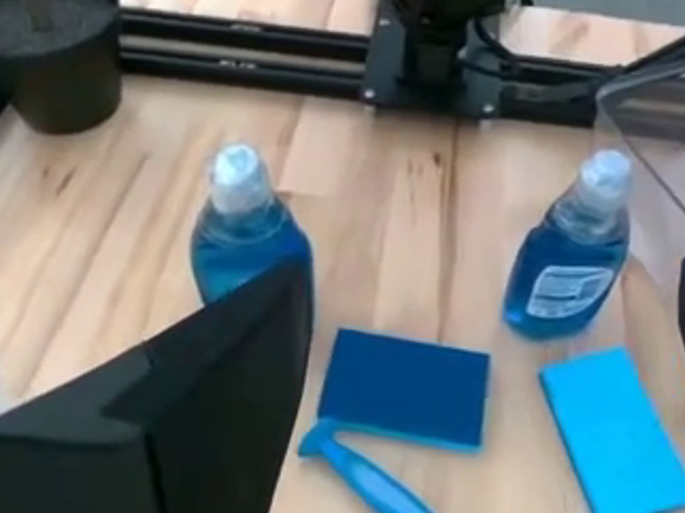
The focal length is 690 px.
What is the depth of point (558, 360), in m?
0.482
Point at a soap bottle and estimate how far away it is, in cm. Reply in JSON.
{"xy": [247, 233], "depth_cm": 38.0}
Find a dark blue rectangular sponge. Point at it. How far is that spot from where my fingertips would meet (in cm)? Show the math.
Where the fingertips would meet: pixel (503, 295), depth ≈ 11.0 cm
Dark blue rectangular sponge: pixel (403, 390), depth ≈ 44.3 cm
Ahead = object depth − fingertip depth = 44.3 − 11.0 = 33.3 cm
Right of the fingertips ≈ -3.3 cm
Down from the fingertips ≈ 12.0 cm
Distance = √(ahead² + right² + down²) = √(33.3² + (-3.3)² + 12.0²) = 35.5 cm
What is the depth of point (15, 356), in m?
0.443
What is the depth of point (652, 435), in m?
0.437
